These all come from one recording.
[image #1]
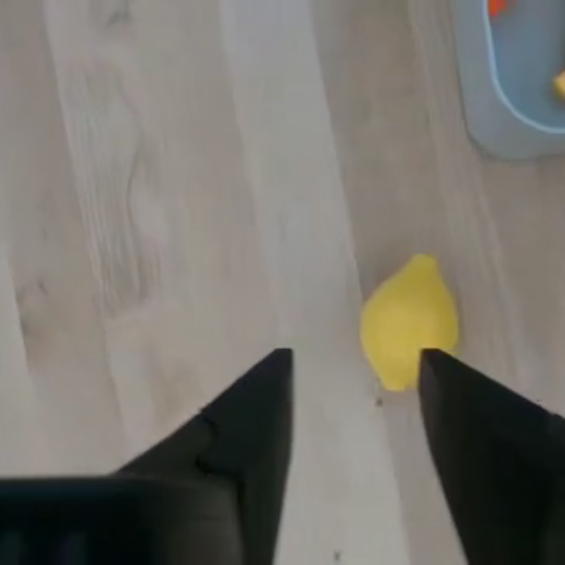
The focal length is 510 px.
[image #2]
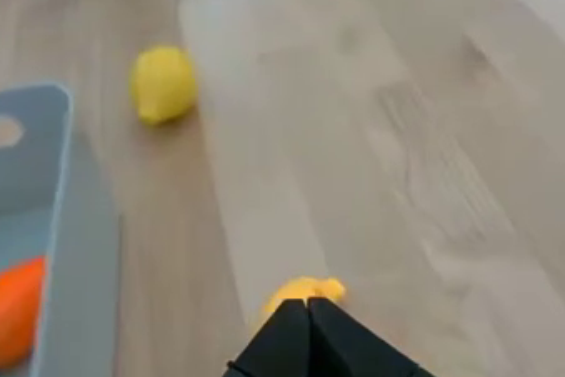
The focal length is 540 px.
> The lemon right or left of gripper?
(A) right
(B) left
(B) left
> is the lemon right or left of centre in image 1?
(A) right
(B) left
(A) right
